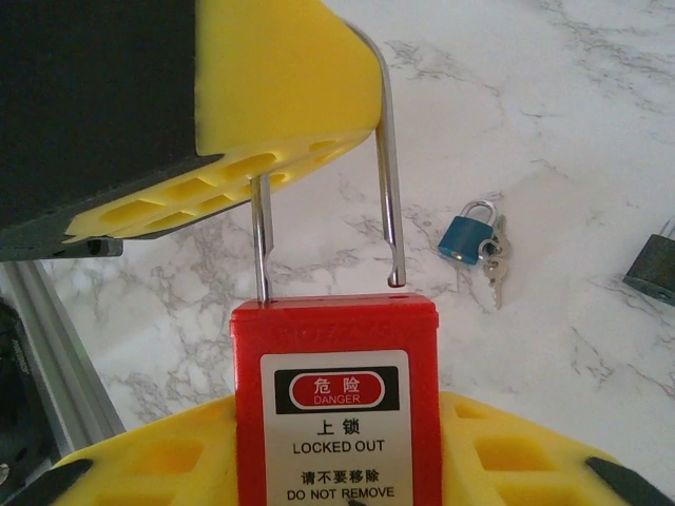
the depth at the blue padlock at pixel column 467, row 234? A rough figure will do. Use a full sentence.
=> The blue padlock at pixel column 467, row 234 has a depth from the camera of 25 centimeters.
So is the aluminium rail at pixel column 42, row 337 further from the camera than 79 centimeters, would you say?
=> No.
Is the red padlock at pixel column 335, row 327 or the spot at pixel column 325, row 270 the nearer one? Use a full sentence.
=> Between the red padlock at pixel column 335, row 327 and the spot at pixel column 325, row 270, the lens is nearest to the red padlock at pixel column 335, row 327.
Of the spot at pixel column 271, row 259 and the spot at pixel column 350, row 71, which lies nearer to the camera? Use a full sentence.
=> Between the spot at pixel column 350, row 71 and the spot at pixel column 271, row 259, the nearer to the camera turns out to be the spot at pixel column 350, row 71.
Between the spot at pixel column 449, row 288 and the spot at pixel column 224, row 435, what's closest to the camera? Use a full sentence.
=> Looking at the spot at pixel column 449, row 288 and the spot at pixel column 224, row 435, what sits nearer the lens is the spot at pixel column 224, row 435.
